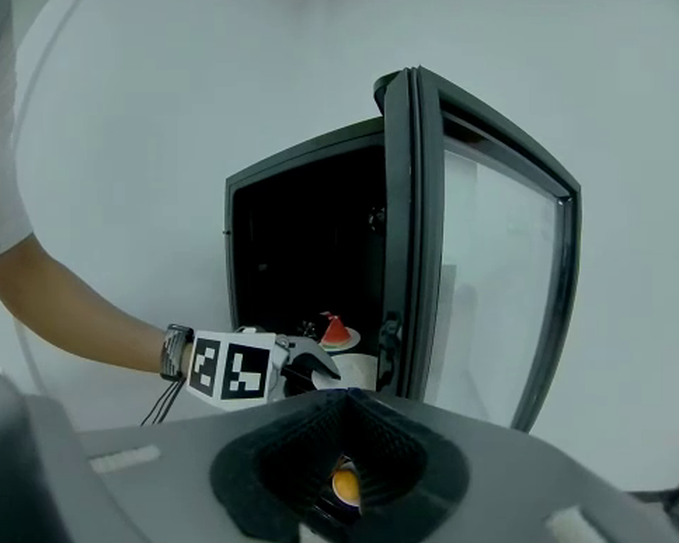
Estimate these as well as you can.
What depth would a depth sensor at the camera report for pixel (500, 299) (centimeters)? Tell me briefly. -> Close to 23.4 centimeters.
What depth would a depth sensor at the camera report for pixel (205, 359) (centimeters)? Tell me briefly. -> Close to 18.3 centimeters.
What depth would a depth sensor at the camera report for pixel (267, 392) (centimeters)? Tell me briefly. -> Close to 20.0 centimeters.
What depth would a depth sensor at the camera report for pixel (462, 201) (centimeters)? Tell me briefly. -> Close to 18.6 centimeters.
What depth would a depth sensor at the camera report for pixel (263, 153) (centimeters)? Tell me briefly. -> Close to 73.1 centimeters.
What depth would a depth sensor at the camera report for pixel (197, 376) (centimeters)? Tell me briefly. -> Close to 18.0 centimeters.
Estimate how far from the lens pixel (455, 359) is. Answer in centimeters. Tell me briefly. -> Roughly 21.6 centimeters from the viewpoint.
